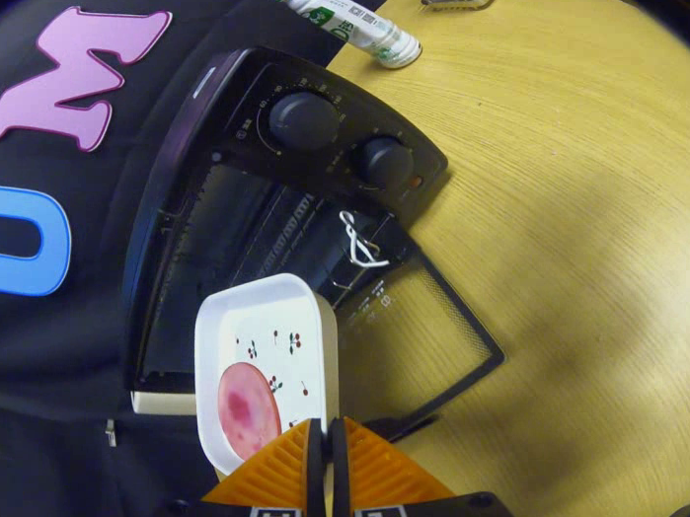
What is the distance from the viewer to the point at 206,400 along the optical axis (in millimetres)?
196

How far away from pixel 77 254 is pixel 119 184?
0.213 m

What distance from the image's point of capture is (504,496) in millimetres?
141

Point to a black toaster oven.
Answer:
(244, 220)

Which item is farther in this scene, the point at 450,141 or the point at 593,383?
the point at 450,141

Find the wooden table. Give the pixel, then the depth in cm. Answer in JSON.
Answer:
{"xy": [599, 249], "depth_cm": 15.6}

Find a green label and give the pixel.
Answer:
[347, 21]

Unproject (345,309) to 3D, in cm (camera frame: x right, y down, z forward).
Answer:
(0.1, 5.6, 30.8)

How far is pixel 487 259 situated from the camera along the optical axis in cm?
21.7

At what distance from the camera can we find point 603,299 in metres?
0.148

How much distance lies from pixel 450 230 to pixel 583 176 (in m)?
0.119

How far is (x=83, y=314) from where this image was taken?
61.6 centimetres

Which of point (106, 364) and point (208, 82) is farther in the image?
point (106, 364)

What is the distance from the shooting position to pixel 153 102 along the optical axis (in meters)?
0.481

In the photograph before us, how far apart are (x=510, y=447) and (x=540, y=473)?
33mm

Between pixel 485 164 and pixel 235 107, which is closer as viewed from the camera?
pixel 235 107

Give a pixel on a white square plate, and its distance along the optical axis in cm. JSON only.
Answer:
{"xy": [273, 337], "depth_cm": 18.1}

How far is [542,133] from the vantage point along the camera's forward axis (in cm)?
19.8

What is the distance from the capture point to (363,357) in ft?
0.904

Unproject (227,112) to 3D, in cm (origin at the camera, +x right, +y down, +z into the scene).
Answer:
(-5.8, -8.7, 14.1)
